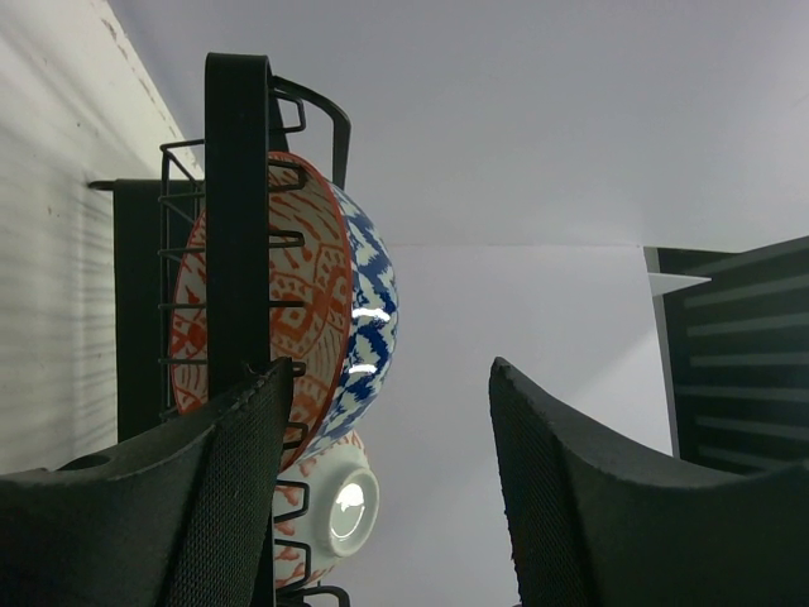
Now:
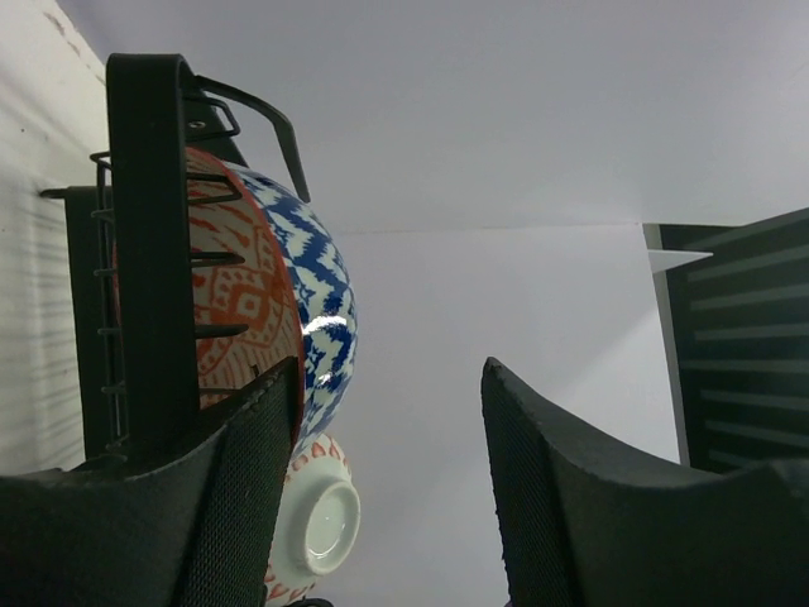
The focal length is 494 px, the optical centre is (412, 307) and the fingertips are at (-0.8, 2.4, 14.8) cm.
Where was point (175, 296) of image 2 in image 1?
[254, 269]
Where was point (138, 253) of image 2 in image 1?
[224, 229]
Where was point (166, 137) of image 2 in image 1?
[254, 127]
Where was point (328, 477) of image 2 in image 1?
[350, 463]
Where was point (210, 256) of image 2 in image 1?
[286, 234]
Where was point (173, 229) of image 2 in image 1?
[256, 210]
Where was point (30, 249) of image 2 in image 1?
[78, 236]
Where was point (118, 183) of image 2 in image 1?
[210, 167]
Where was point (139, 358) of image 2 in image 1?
[222, 322]
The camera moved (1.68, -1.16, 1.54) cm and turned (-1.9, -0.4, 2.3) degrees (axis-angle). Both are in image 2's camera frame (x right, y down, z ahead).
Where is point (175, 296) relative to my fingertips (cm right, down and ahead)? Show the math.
Match in image 1: (254, 269)
Lens distortion: small
Corrected for the turn = (254, 269) rotated by (1.9, 0.4, -2.3) degrees = (256, 259)
Parallax in x = 256 − 175 = 81 px
Pixels from centre = 256 − 412 = -156 px
Depth = (focal length × move right − pixels from centre × move ahead) ÷ parallax = (494 × 1.68 − (-156) × 1.54) ÷ 81 = (829.92 − (-240.24)) ÷ 81 = 1070.16 ÷ 81 = 13.2 cm
Right of the camera = (x − centre x) × depth ÷ focal length = (175 − 412) × 13.2 ÷ 494 = -6.3 cm
Down from the camera = (y − centre y) × depth ÷ focal length = (296 − 307) × 13.2 ÷ 494 = -0.3 cm
From the fingertips = (right, down, depth) − fingertips = (-6.3, -0.3, 13.2) − (-0.8, 2.4, 14.8) = (-5.5, -2.7, -1.6) cm
If I closed now, would that point be between the fingertips? no
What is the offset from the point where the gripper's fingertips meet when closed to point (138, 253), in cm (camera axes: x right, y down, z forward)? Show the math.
Match in image 1: (224, 229)
Lens distortion: small
Corrected for the turn = (224, 229) rotated by (1.9, 0.4, -2.3) degrees = (224, 220)
Parallax in x = 224 − 138 = 86 px
Pixels from centre = 224 − 412 = -188 px
Depth = (focal length × move right − pixels from centre × move ahead) ÷ parallax = (494 × 1.68 − (-188) × 1.54) ÷ 86 = (829.92 − (-289.52)) ÷ 86 = 1119.44 ÷ 86 = 13.0 cm
Right of the camera = (x − centre x) × depth ÷ focal length = (138 − 412) × 13.0 ÷ 494 = -7.2 cm
Down from the camera = (y − centre y) × depth ÷ focal length = (253 − 307) × 13.0 ÷ 494 = -1.4 cm
From the fingertips = (right, down, depth) − fingertips = (-7.2, -1.4, 13.0) − (-0.8, 2.4, 14.8) = (-6.4, -3.8, -1.8) cm
If I closed now, would that point be between the fingertips? no
